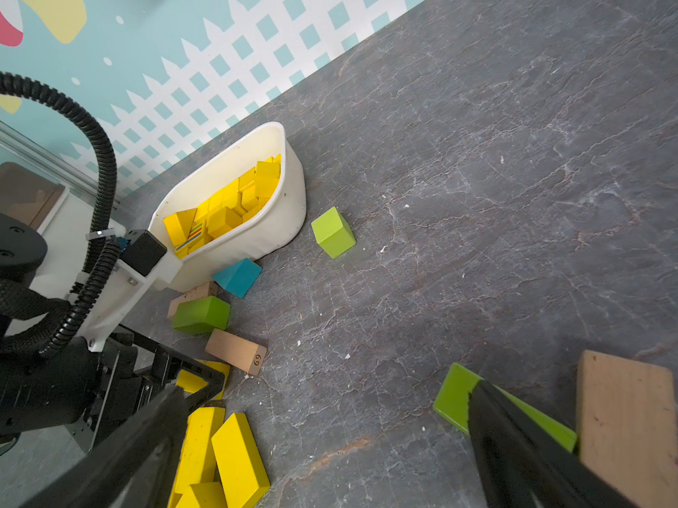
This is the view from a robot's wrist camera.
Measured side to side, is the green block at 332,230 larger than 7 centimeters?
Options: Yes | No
No
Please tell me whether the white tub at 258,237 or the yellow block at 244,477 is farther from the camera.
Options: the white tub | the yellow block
the white tub
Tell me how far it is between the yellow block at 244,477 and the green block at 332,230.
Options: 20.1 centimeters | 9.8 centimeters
20.1 centimeters
